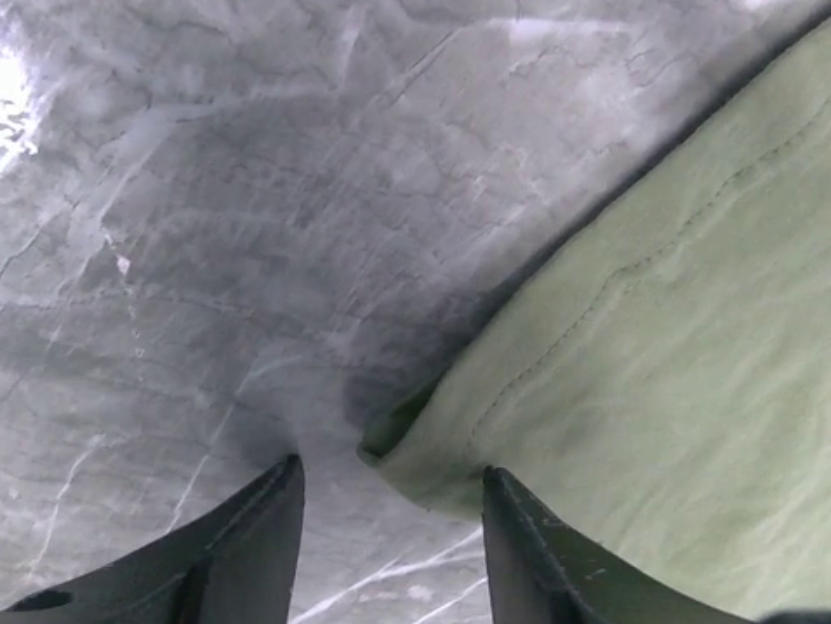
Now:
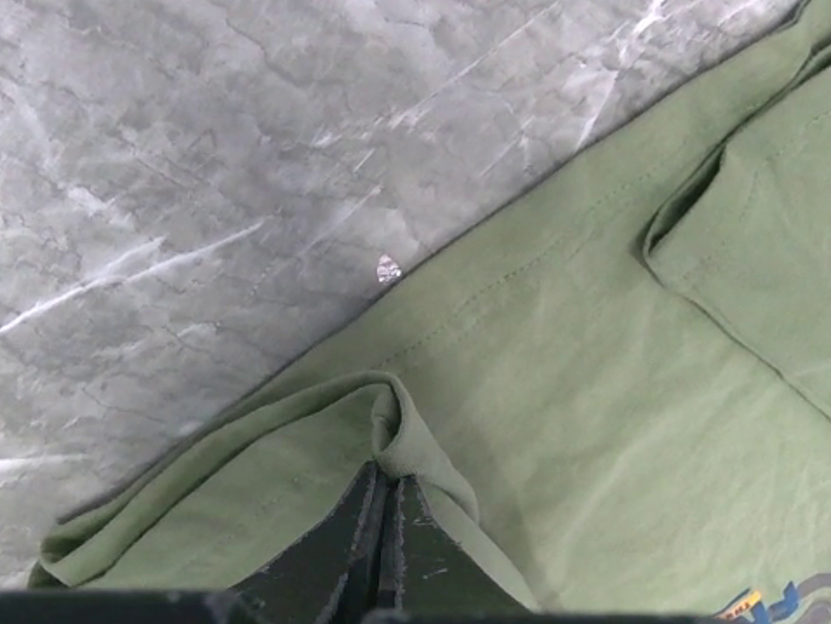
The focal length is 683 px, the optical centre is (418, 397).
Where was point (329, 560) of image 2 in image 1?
on the gripper
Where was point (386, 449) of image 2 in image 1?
moved
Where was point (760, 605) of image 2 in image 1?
out of view
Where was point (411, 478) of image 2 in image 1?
on the gripper
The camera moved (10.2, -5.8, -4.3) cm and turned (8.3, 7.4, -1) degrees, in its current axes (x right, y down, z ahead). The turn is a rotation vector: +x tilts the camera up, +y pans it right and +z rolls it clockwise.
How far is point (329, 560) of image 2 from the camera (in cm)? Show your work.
In image 1: it moves with the camera, so can't triangulate
Estimated depth ≈ 9.1 cm
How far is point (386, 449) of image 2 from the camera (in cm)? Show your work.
In image 1: it moved, so can't triangulate
Estimated depth ≈ 14.9 cm
